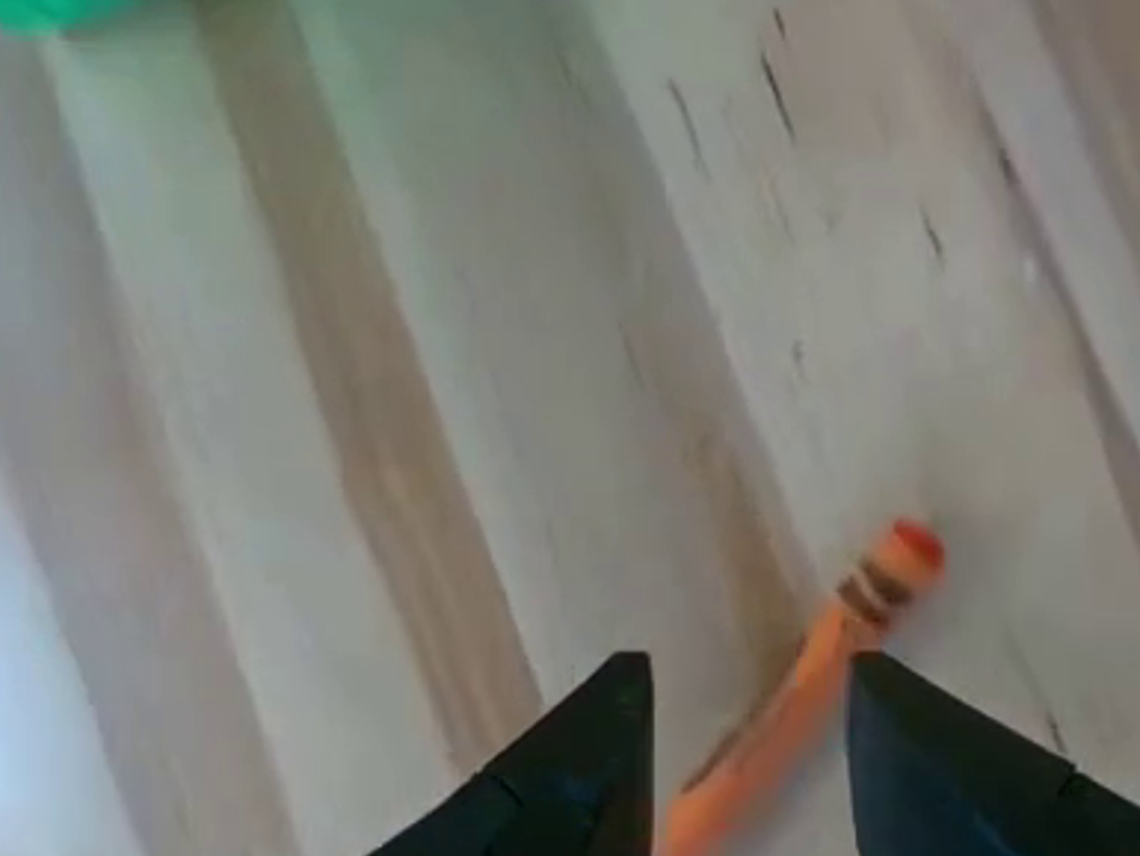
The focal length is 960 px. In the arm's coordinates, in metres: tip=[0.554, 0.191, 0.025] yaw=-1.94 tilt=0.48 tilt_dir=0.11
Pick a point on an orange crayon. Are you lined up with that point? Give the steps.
Orange crayon: at (860, 599)
Going straight down, the gripper lands at: (787, 685)
Error right in the picture ≈ 0.011 m
Error up in the picture ≈ 0.012 m
Picture right, in the arm's axes = (cos(yaw), sin(yaw)) = (cos(-1.94), sin(-1.94)) = (-0.361, -0.933)
Picture up, in the arm's axes = (-sin(yaw), cos(yaw)) = (0.933, -0.361)
Move = error right * picture right + error up * picture up = 0.011 * (-0.361, -0.933) + 0.012 * (0.933, -0.361) = (0.007, -0.015) m
Goal = tip + move = (0.554, 0.191) + (0.007, -0.015) = (0.561, 0.176) m
Length of the move = sqrt(0.007^2 + (-0.015)^2) = 0.017 m
Lined up (within 0.02 m)? 0.017 < 0.02, so yes
